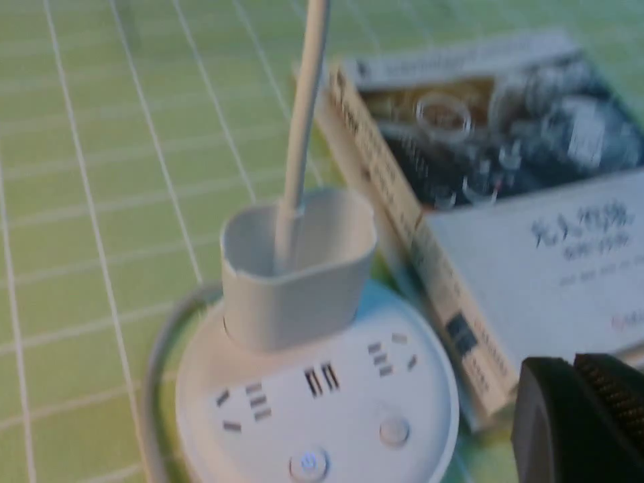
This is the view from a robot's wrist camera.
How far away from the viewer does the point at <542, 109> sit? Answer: 40.7 cm
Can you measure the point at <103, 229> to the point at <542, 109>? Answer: 29.1 cm
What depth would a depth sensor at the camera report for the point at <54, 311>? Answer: 32.1 cm
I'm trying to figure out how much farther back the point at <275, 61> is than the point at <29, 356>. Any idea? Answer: 15.1 cm
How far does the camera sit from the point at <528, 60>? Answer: 43.9 cm
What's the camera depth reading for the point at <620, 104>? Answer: 42.3 cm
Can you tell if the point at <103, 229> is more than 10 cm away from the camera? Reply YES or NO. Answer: YES
